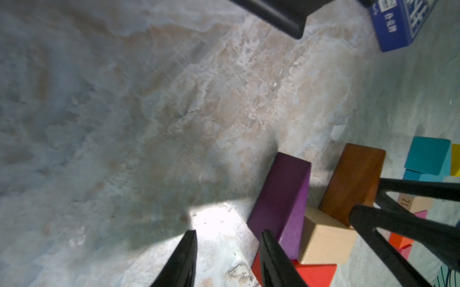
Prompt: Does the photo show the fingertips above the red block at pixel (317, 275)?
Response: yes

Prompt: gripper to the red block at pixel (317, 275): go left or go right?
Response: right

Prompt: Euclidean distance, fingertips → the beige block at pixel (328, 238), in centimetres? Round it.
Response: approximately 8 centimetres

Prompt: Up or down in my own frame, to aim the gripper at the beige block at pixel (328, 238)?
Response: down

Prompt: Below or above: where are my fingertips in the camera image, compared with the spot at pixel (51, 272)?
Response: above

